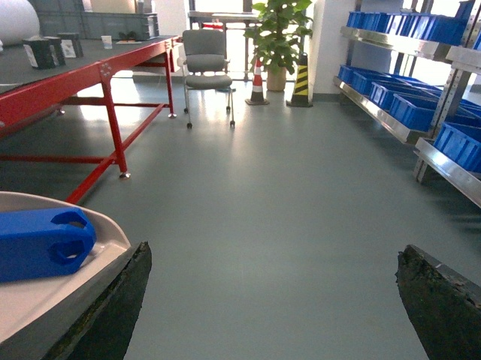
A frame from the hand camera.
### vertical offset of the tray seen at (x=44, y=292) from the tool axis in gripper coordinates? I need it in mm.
128 mm down

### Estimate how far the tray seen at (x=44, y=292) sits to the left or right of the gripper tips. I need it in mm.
177 mm to the left

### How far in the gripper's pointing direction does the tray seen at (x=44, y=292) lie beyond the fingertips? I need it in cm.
~8.8 cm

